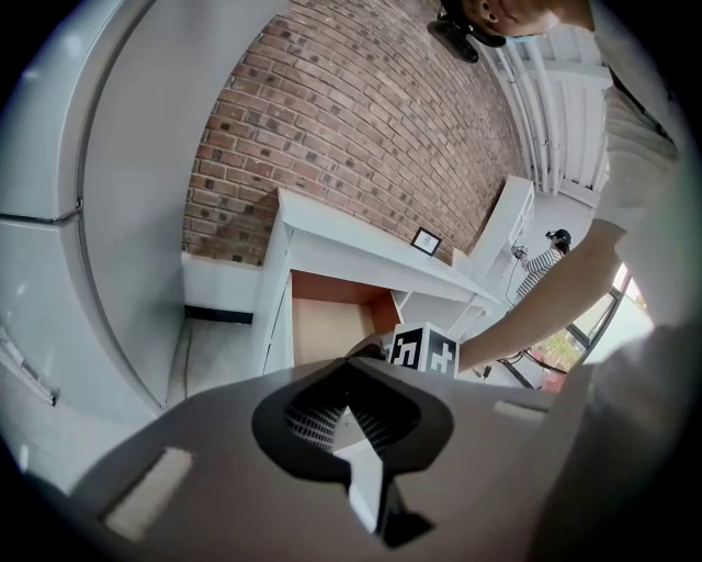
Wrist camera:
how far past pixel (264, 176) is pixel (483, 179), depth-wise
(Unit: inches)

21.5 in more distance.

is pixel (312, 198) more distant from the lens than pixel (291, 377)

Yes

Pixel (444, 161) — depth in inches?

34.4 in or so.

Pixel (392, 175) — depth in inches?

It's roughly 31.5 in from the lens.

